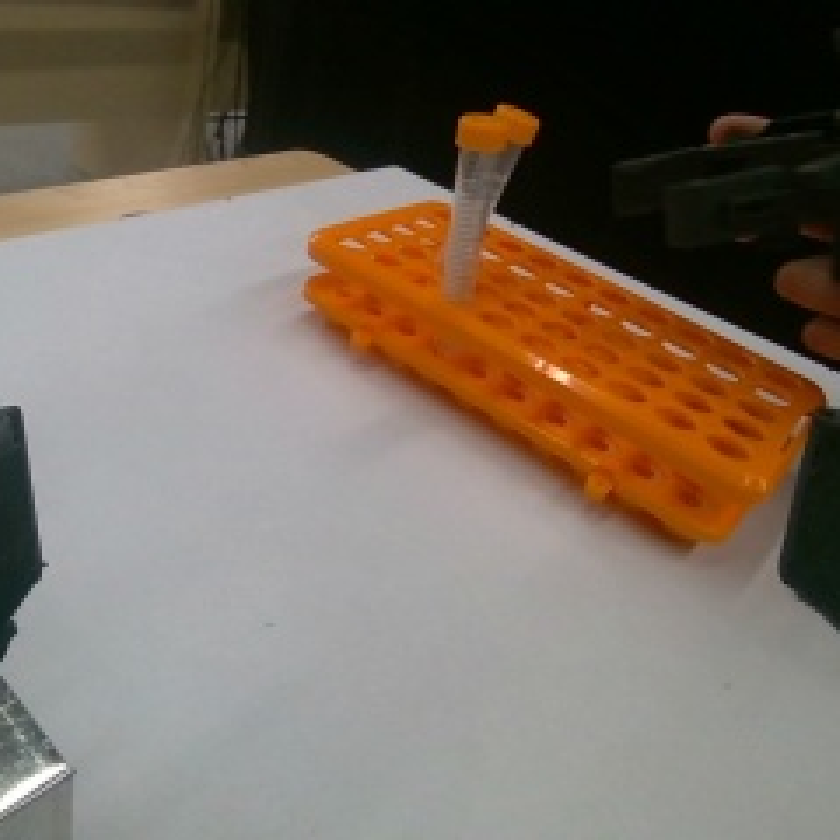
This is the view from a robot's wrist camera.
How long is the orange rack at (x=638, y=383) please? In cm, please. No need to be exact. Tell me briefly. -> 24 cm or so.
